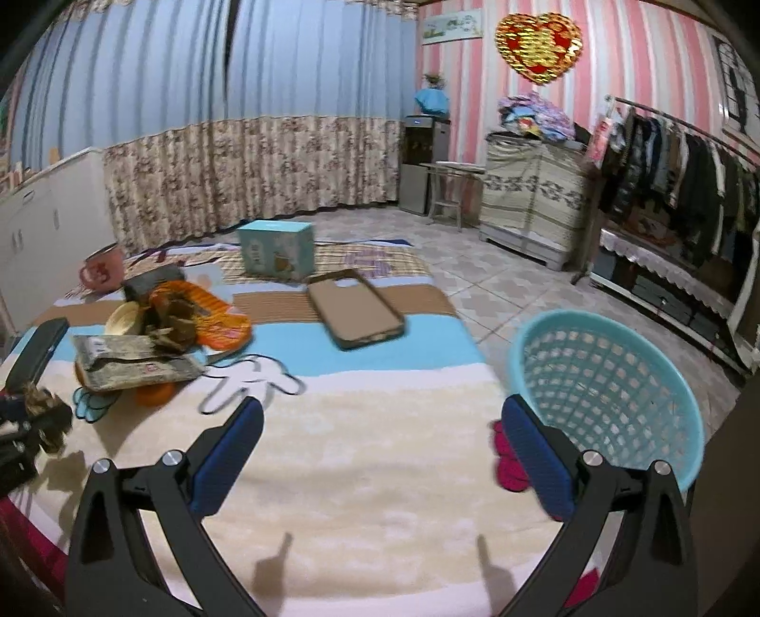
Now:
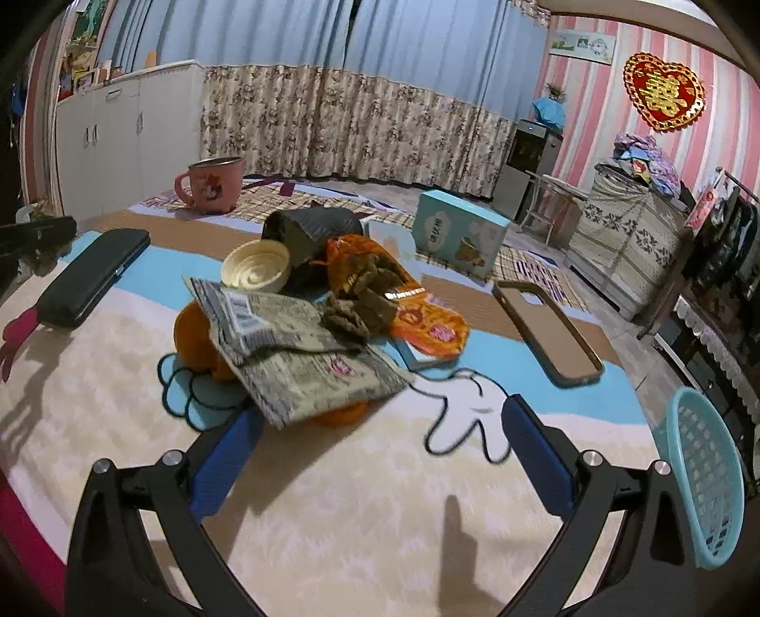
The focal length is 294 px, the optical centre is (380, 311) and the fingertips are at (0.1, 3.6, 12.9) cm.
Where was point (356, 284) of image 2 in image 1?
[163, 315]
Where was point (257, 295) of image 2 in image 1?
[112, 337]
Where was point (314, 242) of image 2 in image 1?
[144, 294]
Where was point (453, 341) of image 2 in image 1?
[237, 336]
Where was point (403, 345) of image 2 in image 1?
[205, 348]
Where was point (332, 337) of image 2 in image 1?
[151, 352]
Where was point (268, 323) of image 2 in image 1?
[109, 350]
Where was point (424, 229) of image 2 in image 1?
[249, 256]
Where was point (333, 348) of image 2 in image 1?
[146, 357]
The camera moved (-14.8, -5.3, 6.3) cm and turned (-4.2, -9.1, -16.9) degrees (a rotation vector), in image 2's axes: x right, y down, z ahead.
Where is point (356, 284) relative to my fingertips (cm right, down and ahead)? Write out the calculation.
Match in image 1: (163, 315)
Lens distortion: too large to triangulate
Estimated depth ~ 19.5 cm
Right of the camera = (x - centre x) * depth / focal length = (356 - 380) * 19.5 / 294 = -1.6 cm
Down from the camera = (y - centre y) * depth / focal length = (284 - 311) * 19.5 / 294 = -1.8 cm
Offset = (right, down, depth) - fingertips = (-1.6, -1.8, 19.5) - (0.1, 3.6, 12.9) = (-1.7, -5.4, 6.6) cm
Is that point where the fingertips would close? no
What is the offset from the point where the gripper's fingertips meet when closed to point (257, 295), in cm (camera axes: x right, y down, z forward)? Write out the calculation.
Match in image 1: (112, 337)
Lens distortion: too large to triangulate
Estimated depth ~ 16.6 cm
Right of the camera ~ -7.4 cm
Down from the camera ~ -0.9 cm
Offset = (right, down, depth) - fingertips = (-7.4, -0.9, 16.6) - (0.1, 3.6, 12.9) = (-7.5, -4.5, 3.7) cm
Is that point where the fingertips would close? no
